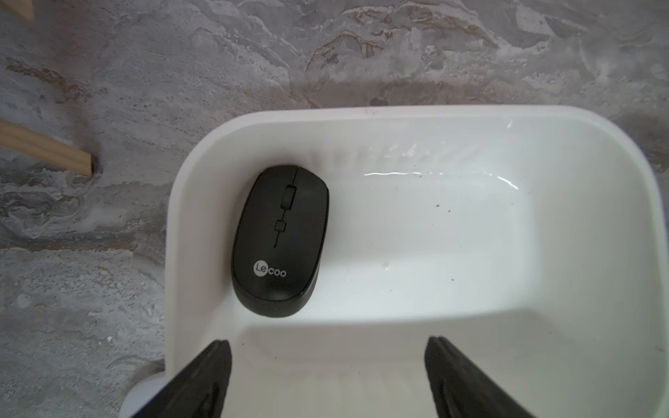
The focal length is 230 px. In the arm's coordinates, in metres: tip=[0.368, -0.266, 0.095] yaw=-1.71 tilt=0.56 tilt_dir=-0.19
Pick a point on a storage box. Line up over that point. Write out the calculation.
Storage box: pixel (434, 112)
Where the gripper would land: (326, 297)
Gap right in the picture ≈ 0.054 m
Gap up in the picture ≈ 0.099 m
Picture right, in the arm's axes = (cos(yaw), sin(yaw)) = (cos(-1.71), sin(-1.71)) = (-0.139, -0.990)
Picture up, in the arm's axes = (-sin(yaw), cos(yaw)) = (0.990, -0.139)
Move = gap right * picture right + gap up * picture up = 0.054 * (-0.139, -0.990) + 0.099 * (0.990, -0.139) = (0.091, -0.067) m
New position = tip + move = (0.368, -0.266) + (0.091, -0.067) = (0.459, -0.333) m
Distance to move = sqrt(0.091^2 + (-0.067)^2) = 0.113 m
Already lined up (within 0.02 m)? 0.113 >= 0.02, so no
